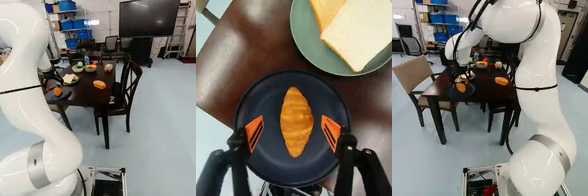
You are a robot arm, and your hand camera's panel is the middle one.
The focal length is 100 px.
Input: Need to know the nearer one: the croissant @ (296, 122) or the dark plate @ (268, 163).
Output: The croissant.
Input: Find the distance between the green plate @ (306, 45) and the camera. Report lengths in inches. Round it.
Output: 9 inches.
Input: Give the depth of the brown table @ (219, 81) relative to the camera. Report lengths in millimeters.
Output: 235 millimeters.
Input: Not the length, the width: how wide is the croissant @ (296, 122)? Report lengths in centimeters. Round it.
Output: 7 centimeters.
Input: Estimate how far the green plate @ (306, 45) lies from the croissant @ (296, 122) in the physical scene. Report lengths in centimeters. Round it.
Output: 17 centimeters.
